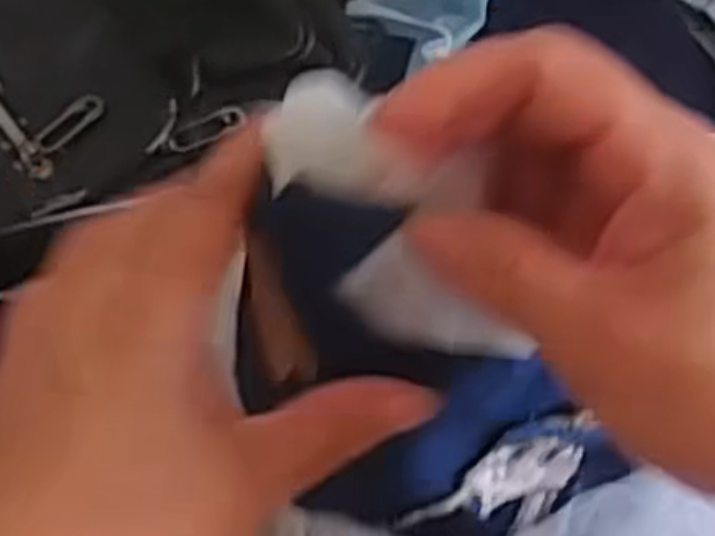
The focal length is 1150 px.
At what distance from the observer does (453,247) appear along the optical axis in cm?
25.3

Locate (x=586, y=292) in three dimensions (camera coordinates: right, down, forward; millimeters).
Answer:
(48, 5, 236)

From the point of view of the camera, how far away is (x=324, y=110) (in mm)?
270

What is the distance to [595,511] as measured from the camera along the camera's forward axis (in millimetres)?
380

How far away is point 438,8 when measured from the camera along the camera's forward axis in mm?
864

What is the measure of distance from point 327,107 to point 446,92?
40 millimetres

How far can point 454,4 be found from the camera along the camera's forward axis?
0.854m

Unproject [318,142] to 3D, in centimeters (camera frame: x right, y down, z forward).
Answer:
(-0.9, -2.9, 26.7)

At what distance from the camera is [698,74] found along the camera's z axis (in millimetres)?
977

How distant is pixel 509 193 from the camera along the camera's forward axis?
0.906ft

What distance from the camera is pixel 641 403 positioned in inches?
9.06

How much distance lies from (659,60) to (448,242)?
79.8 centimetres

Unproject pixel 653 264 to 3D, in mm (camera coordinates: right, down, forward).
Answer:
(60, -1, 230)

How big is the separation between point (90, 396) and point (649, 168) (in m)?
0.137

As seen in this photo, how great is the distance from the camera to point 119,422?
27.3 centimetres

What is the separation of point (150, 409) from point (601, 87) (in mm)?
128
